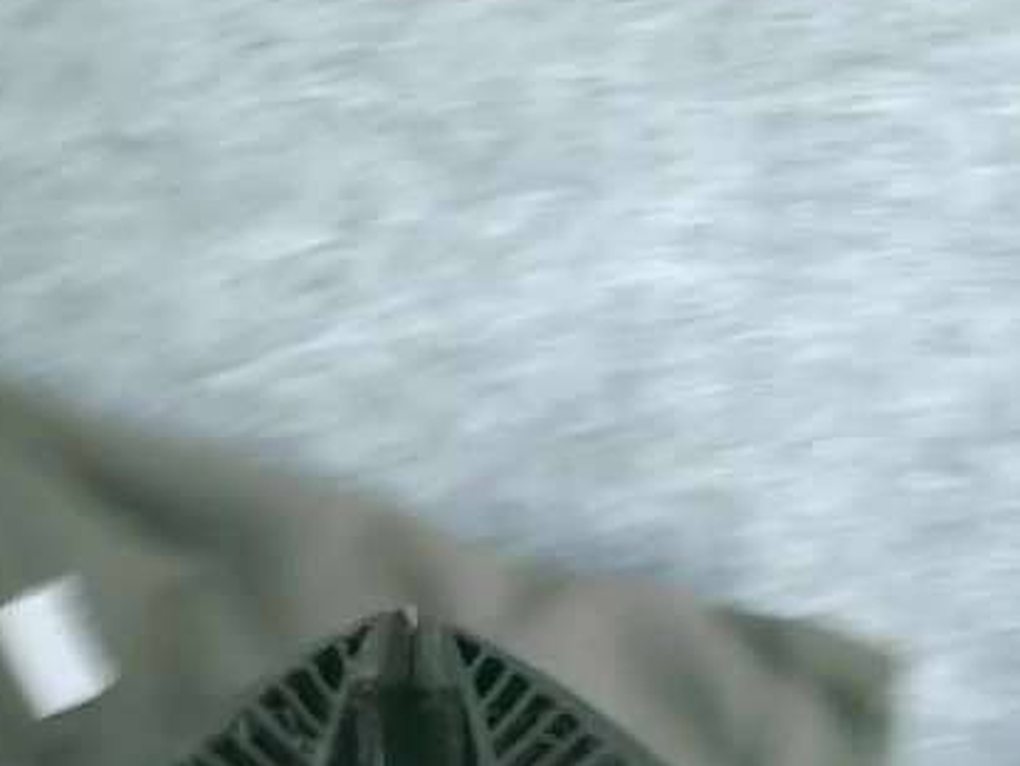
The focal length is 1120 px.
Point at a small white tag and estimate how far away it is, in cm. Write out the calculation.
Pixel: (50, 646)
Edges: (26, 592), (75, 708)
Apparent span = sqrt((75 - 26)**2 + (708 - 592)**2) = 126 px
True span ~ 2.0 cm
Depth = focal length * true span / apparent span = 1120 * 2.0 / 126 = 17.8 cm
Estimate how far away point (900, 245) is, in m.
0.202
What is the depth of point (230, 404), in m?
0.186
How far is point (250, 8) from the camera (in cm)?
19.8
